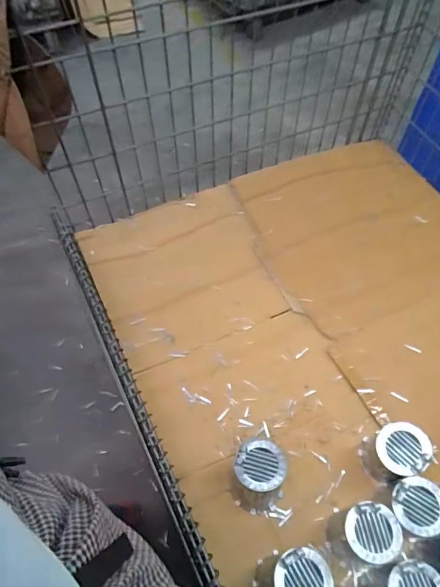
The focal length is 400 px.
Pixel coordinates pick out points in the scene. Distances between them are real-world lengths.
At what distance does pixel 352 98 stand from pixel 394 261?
0.496 meters

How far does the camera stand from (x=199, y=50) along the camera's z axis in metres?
0.890

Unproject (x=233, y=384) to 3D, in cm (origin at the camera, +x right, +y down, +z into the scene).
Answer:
(3.0, 19.6, 82.4)

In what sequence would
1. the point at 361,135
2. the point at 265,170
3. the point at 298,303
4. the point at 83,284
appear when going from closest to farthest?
the point at 83,284, the point at 298,303, the point at 265,170, the point at 361,135

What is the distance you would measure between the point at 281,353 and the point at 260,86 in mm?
647

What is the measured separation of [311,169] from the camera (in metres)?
1.194

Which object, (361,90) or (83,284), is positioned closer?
(83,284)

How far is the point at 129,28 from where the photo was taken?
78.9cm

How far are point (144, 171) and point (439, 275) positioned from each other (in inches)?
30.94

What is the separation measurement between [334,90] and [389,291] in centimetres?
57.3

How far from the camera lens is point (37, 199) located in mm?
1613

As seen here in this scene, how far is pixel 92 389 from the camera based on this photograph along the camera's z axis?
1236 millimetres

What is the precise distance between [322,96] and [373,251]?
1.457ft

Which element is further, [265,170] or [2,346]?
[2,346]

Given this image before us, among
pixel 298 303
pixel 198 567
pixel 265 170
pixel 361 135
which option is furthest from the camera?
pixel 361 135

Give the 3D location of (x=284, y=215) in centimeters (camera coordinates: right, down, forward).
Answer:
(17.3, -20.0, 108.0)

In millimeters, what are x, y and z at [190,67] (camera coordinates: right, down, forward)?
(-60, -462, 892)

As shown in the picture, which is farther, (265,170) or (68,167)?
(265,170)

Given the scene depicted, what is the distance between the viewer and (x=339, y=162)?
3.983ft

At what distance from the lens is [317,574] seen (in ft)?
1.738

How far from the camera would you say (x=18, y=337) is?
1.345 meters

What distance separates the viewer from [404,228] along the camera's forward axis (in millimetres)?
1088

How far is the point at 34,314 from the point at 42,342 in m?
0.139
